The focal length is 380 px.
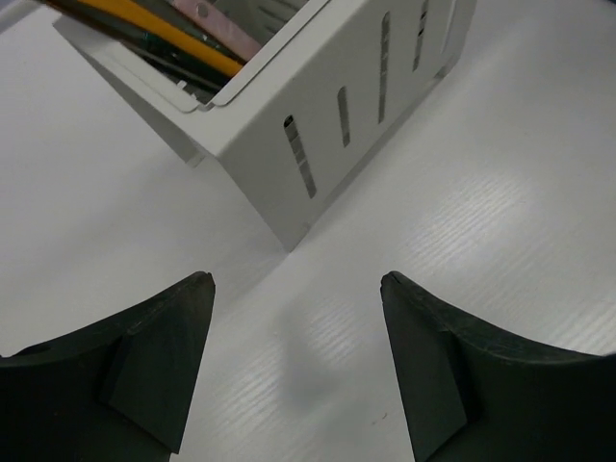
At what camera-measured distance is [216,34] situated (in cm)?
18.0

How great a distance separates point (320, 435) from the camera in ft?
0.71

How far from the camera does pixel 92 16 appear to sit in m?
0.15

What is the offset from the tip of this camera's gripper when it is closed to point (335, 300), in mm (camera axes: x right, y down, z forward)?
(22, 25, 90)

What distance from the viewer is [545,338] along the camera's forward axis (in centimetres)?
21.6

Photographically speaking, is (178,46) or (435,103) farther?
(435,103)

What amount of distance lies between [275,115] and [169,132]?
0.14 meters

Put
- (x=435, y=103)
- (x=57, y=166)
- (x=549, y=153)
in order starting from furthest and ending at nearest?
(x=57, y=166) > (x=435, y=103) > (x=549, y=153)

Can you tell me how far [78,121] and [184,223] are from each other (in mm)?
144

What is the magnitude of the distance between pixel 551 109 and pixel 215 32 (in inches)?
8.93

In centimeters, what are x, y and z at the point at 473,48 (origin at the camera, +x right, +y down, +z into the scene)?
(12.3, -14.2, 28.1)

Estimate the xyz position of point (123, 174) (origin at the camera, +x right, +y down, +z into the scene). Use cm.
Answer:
(-14.6, -4.8, 29.3)

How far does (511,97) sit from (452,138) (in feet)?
0.17

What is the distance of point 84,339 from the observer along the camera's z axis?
8.2cm

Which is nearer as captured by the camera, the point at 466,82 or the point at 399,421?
the point at 399,421

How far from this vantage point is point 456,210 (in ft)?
0.81

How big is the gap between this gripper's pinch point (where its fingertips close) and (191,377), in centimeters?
5.2

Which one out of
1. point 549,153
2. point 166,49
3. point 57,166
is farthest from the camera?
point 57,166

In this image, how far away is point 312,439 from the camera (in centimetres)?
21.8

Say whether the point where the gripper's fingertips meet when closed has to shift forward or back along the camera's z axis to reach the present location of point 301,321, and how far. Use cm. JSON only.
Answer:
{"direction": "forward", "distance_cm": 9.0}

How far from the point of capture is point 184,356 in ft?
0.39

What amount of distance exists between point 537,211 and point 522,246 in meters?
0.03

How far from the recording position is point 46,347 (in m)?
0.08

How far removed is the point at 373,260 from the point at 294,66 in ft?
0.45

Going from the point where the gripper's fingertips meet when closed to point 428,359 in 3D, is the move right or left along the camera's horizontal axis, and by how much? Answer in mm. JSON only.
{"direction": "right", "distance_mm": 36}

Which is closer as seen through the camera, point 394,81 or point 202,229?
point 394,81

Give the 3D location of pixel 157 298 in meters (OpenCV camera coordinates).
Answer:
(-0.046, 0.019, 0.112)
